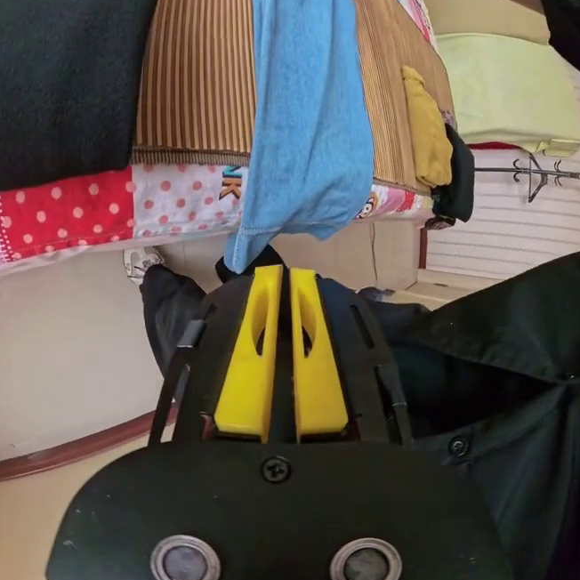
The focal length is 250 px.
Estimate the camera's range to pixel (467,239). In metres, please. Round it. Just the number.
2.40
whats closer to the camera pixel (487,235) or pixel (336,80)
pixel (336,80)
Which of pixel (261,74) or pixel (403,156) is the shorter distance from the camera?
pixel (261,74)
